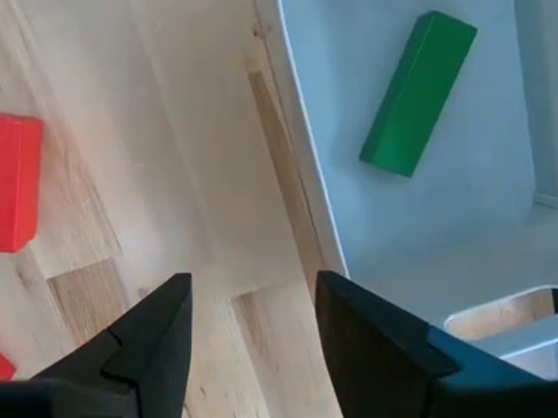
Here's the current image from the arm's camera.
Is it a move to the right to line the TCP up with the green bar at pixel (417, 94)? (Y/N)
Y.
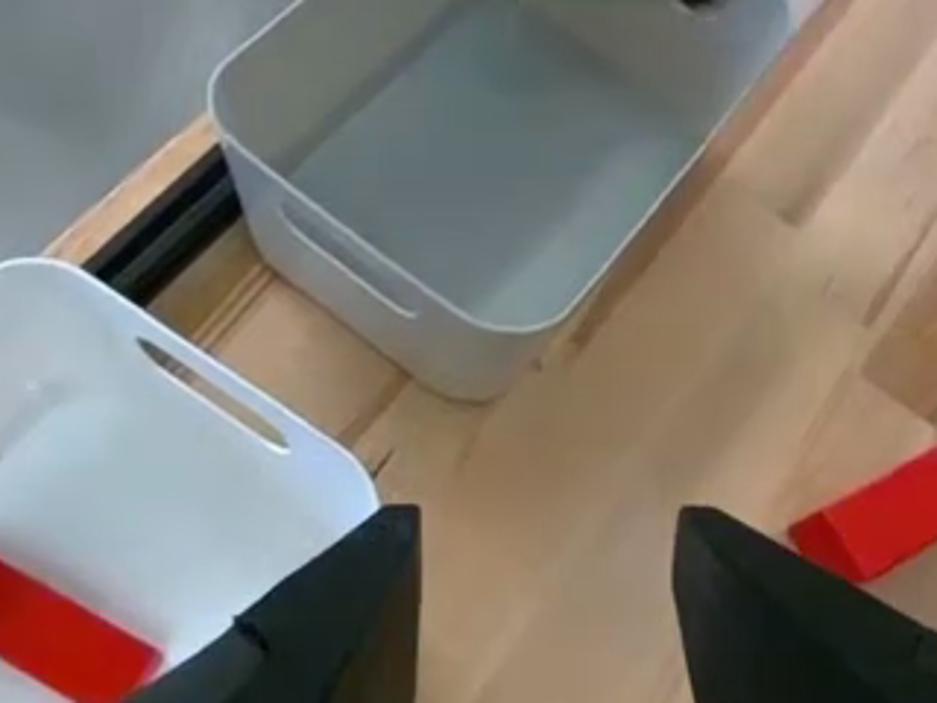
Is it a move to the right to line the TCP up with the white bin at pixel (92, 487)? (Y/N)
N.
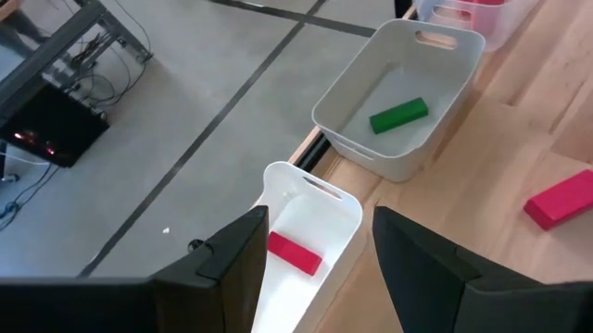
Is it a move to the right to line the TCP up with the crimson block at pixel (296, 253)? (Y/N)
N.
